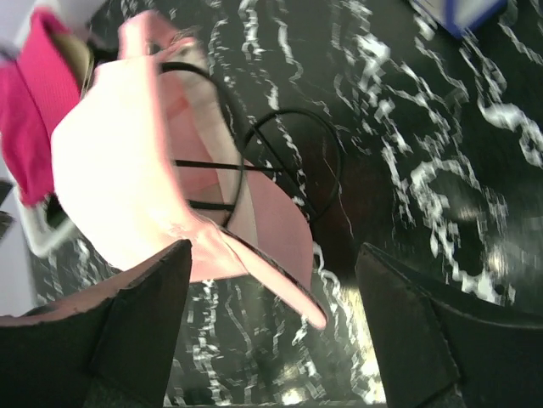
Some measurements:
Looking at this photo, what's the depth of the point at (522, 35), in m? 0.277 m
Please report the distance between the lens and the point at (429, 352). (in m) 0.079 m
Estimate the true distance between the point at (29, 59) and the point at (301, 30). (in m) 0.339 m
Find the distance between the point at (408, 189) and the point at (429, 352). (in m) 0.269 m
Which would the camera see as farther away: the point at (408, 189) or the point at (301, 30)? The point at (301, 30)
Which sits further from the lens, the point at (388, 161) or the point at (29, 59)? The point at (29, 59)
